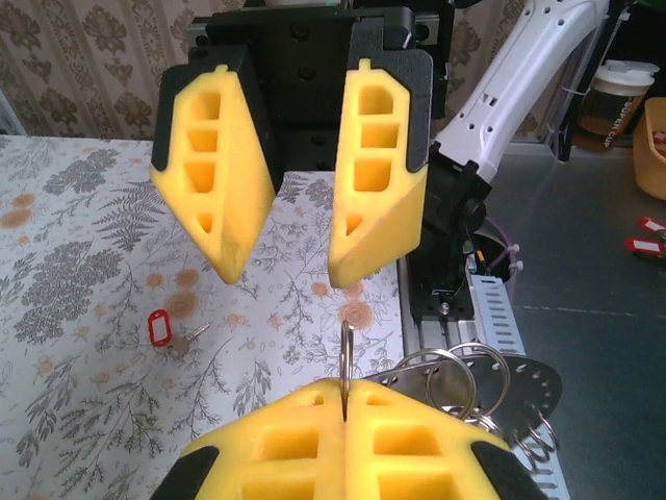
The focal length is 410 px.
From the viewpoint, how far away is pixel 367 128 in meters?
0.12

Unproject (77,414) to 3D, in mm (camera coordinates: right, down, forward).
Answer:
(-246, 155, 380)

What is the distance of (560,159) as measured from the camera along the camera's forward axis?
70.1 centimetres

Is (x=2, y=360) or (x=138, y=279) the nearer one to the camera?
(x=2, y=360)

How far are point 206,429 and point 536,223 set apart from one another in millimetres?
505

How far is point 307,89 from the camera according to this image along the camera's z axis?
0.15 meters

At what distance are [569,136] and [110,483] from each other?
0.79 meters

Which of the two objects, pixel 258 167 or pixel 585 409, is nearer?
pixel 258 167

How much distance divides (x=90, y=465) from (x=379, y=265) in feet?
1.21

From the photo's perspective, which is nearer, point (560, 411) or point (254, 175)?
point (254, 175)

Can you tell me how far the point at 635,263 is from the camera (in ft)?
1.75

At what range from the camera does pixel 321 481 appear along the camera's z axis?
55mm

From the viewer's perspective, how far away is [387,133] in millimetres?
117

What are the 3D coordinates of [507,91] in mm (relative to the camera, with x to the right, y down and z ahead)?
(165, -154, 389)

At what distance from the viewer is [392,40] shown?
124 millimetres

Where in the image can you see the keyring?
(344, 352)

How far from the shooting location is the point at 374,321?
46.1cm

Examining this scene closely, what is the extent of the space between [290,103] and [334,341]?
326 mm
